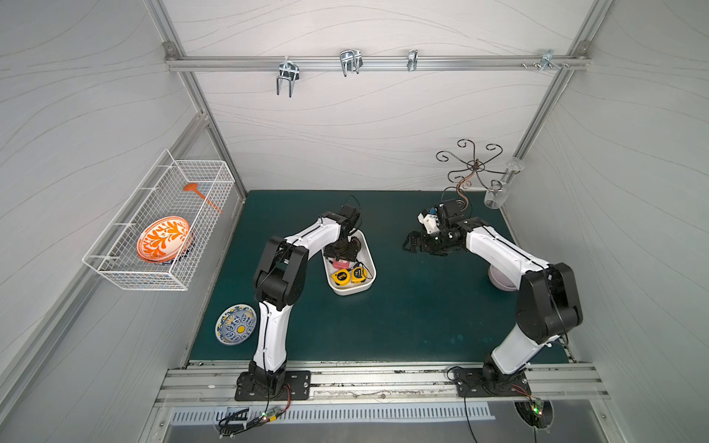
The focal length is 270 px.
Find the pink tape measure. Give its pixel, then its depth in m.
(338, 263), 0.974 m
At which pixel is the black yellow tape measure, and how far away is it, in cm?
(359, 274), 94.3 cm
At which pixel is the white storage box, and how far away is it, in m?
(364, 257), 1.007 m
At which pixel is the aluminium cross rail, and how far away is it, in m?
(175, 62), 0.775 m
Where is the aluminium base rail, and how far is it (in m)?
(329, 380), 0.761 m
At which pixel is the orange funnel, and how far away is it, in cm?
(189, 187), 79.3 cm
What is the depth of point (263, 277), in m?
0.56
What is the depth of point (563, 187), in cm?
88.9
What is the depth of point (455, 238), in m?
0.67
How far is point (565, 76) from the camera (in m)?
0.86
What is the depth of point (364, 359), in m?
0.80
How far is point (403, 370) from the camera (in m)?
0.78
